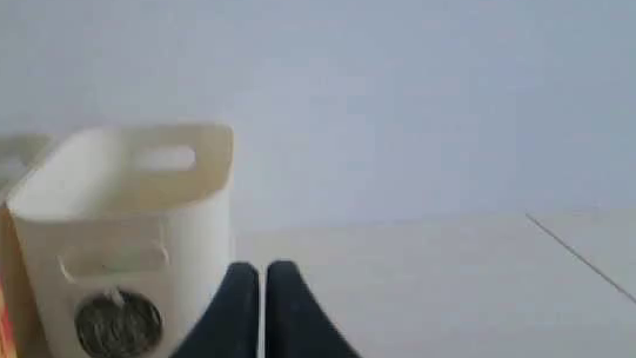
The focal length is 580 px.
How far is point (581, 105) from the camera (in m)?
0.690
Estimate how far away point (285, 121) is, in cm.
67.6
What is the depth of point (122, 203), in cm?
66.8
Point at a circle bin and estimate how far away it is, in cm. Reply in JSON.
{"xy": [131, 240], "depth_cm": 43.1}
